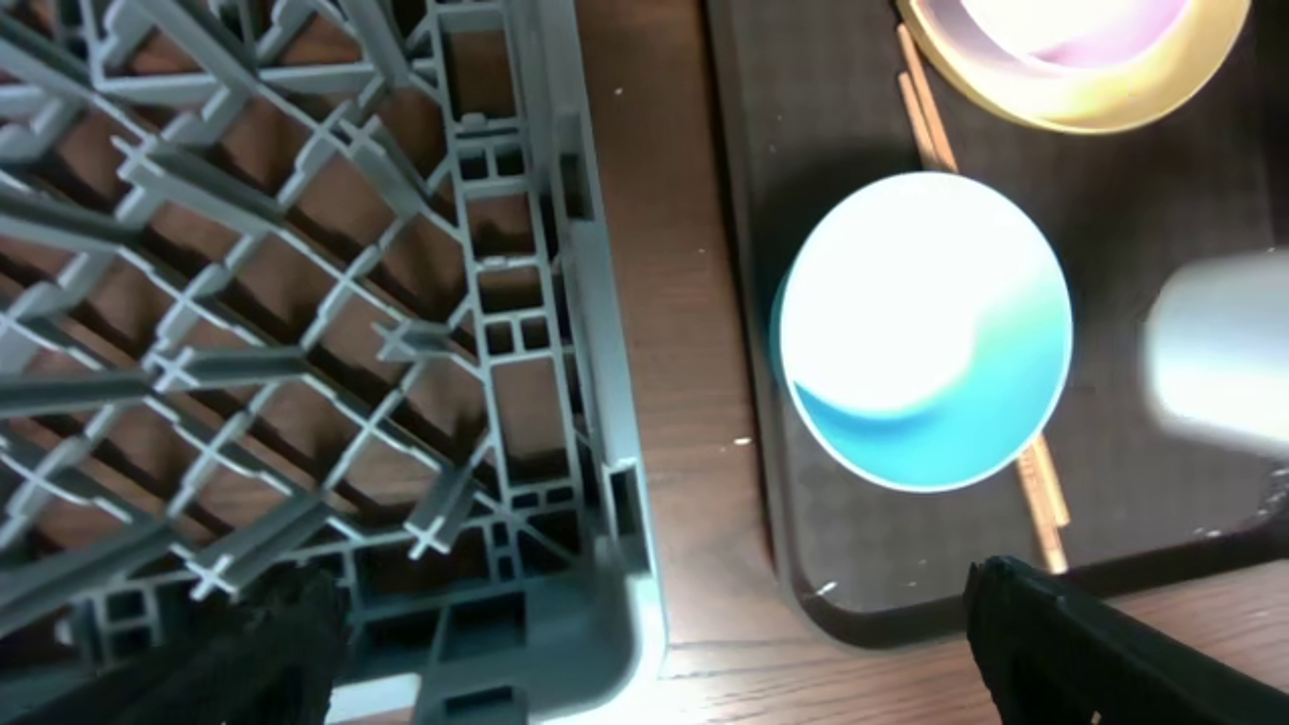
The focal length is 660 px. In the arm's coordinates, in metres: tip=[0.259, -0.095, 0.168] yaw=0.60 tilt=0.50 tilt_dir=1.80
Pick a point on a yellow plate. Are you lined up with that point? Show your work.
Yellow plate: pixel (1108, 101)
Going straight down, the gripper lands at: (565, 454)
Gap right in the image ≈ 0.247 m
Gap up in the image ≈ 0.158 m
Image right, in the arm's axes = (cos(yaw), sin(yaw)) = (cos(0.60), sin(0.60)) = (0.825, 0.565)
Image up, in the arm's axes = (-sin(yaw), cos(yaw)) = (-0.565, 0.825)
Move = gap right × image right + gap up × image up = 0.247 × (0.825, 0.565) + 0.158 × (-0.565, 0.825) = (0.115, 0.270) m
Target = tip + move = (0.259, -0.095) + (0.115, 0.270) = (0.374, 0.175) m
Distance to move = √(0.115² + 0.270²) = 0.293 m
Lined up (within 0.02 m)? 0.293 ≥ 0.02, so no
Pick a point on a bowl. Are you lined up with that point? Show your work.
Bowl: pixel (923, 323)
Going straight down, the gripper lands at: (565, 454)
Gap right in the image ≈ 0.157 m
Gap up in the image ≈ 0.055 m
Image right, in the arm's axes = (cos(yaw), sin(yaw)) = (cos(0.60), sin(0.60)) = (0.825, 0.565)
Image up, in the arm's axes = (-sin(yaw), cos(yaw)) = (-0.565, 0.825)
Move = gap right × image right + gap up × image up = 0.157 × (0.825, 0.565) + 0.055 × (-0.565, 0.825) = (0.098, 0.134) m
Target = tip + move = (0.259, -0.095) + (0.098, 0.134) = (0.357, 0.039) m
Distance to move = √(0.098² + 0.134²) = 0.166 m
Lined up (within 0.02 m)? 0.166 ≥ 0.02, so no
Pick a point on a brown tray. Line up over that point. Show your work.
Brown tray: pixel (1149, 200)
Going straight down, the gripper lands at: (565, 454)
Gap right in the image ≈ 0.280 m
Gap up in the image ≈ 0.117 m
Image right, in the arm's axes = (cos(yaw), sin(yaw)) = (cos(0.60), sin(0.60)) = (0.825, 0.565)
Image up, in the arm's axes = (-sin(yaw), cos(yaw)) = (-0.565, 0.825)
Move = gap right × image right + gap up × image up = 0.280 × (0.825, 0.565) + 0.117 × (-0.565, 0.825) = (0.165, 0.255) m
Target = tip + move = (0.259, -0.095) + (0.165, 0.255) = (0.424, 0.160) m
Distance to move = √(0.165² + 0.255²) = 0.304 m
Lined up to begin with (within 0.02 m)? 0.304 ≥ 0.02, so no
